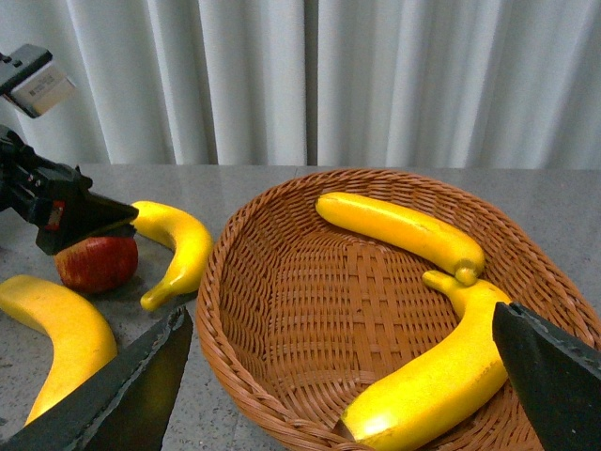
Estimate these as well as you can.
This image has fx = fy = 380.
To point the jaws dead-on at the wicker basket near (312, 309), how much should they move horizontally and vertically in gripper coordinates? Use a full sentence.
The in-plane displacement from the gripper axis to the wicker basket near (312, 309) amounts to 0.001 m to the right and 0.142 m down.

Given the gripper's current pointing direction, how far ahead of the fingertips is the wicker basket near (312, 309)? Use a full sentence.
The wicker basket lies ahead of the gripper tips, along the gripper axis, by 0.159 m.

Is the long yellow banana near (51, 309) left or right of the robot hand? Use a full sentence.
The long yellow banana near (51, 309) lies to the gripper's left.

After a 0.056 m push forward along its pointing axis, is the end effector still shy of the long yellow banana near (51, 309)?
yes

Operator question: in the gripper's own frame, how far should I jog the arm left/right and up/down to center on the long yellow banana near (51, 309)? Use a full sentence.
To center the long yellow banana near (51, 309) on the tool axis, the gripper moves 0.197 m to the left and 0.123 m down.

